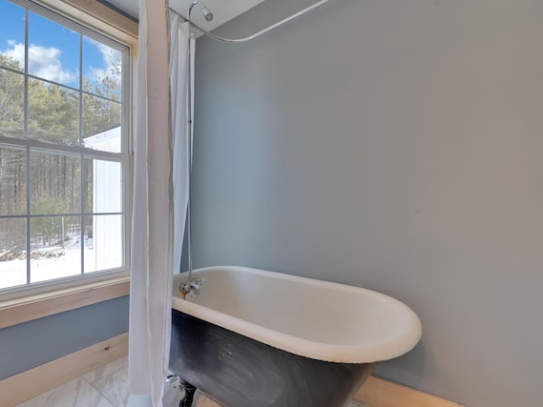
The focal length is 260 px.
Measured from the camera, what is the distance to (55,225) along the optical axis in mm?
1540

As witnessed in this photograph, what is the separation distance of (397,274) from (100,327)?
1836 millimetres

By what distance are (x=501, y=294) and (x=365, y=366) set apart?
2.47 ft

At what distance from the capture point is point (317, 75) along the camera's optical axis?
1.57 m

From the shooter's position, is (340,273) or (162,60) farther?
(340,273)

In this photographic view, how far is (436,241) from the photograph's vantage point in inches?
50.0

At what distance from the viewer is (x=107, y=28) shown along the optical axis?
1.71 metres

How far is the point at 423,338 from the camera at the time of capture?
1291mm

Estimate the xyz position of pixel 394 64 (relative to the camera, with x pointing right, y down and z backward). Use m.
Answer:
(0.63, -0.71, -1.35)

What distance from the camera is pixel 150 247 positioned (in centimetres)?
106

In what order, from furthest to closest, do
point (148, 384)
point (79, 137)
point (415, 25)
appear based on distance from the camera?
point (79, 137), point (415, 25), point (148, 384)

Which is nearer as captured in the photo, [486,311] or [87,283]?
[486,311]

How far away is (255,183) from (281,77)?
2.35ft

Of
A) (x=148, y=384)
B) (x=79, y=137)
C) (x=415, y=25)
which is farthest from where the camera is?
(x=79, y=137)

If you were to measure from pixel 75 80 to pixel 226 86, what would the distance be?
98 centimetres

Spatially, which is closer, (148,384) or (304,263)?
(148,384)

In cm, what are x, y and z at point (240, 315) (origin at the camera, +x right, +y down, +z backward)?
(-20, 72, -165)

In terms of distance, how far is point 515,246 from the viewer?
1123 mm

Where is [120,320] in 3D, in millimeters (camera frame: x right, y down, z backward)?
(-1044, 811, -1751)

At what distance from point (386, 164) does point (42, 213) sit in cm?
197

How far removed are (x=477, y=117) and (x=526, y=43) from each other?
0.32 metres

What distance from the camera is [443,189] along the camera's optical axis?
1.25 meters

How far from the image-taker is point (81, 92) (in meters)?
1.65
